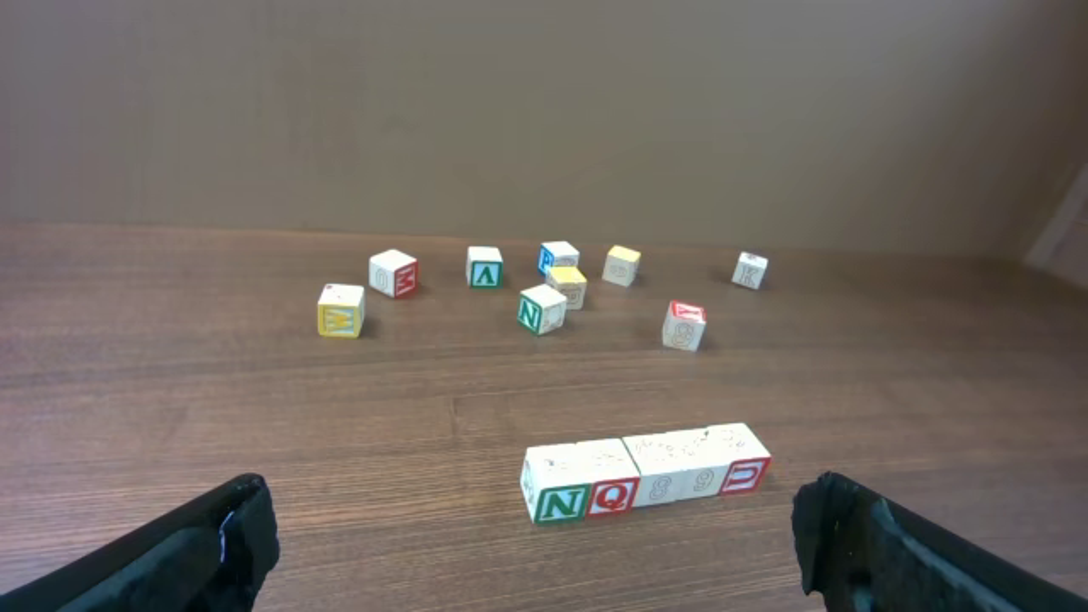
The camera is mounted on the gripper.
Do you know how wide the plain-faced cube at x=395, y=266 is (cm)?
approximately 4.1 cm
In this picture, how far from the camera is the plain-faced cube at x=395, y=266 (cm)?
approximately 47.9 cm
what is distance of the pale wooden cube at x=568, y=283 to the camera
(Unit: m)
approximately 0.501 m
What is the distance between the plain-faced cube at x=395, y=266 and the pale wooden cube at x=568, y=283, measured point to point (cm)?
approximately 15.3 cm
